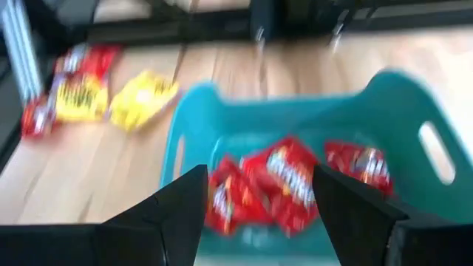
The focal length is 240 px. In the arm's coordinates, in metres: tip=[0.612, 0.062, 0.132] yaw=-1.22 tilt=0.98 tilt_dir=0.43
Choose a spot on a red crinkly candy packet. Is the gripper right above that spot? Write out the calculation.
Red crinkly candy packet: pixel (353, 159)
Going straight down, the gripper lands at: (268, 235)
Gap right in the image ≈ 0.078 m
Gap up in the image ≈ 0.055 m
Image right, in the arm's axes = (cos(yaw), sin(yaw)) = (cos(-1.22), sin(-1.22)) = (0.344, -0.939)
Image up, in the arm's axes = (-sin(yaw), cos(yaw)) = (0.939, 0.344)
Move = gap right × image right + gap up × image up = 0.078 × (0.344, -0.939) + 0.055 × (0.939, 0.344) = (0.078, -0.054) m
New position = tip + move = (0.612, 0.062) + (0.078, -0.054) = (0.690, 0.008) m
Distance to move = √(0.078² + (-0.054)²) = 0.095 m
Lined up (within 0.02 m)? 0.095 ≥ 0.02, so no
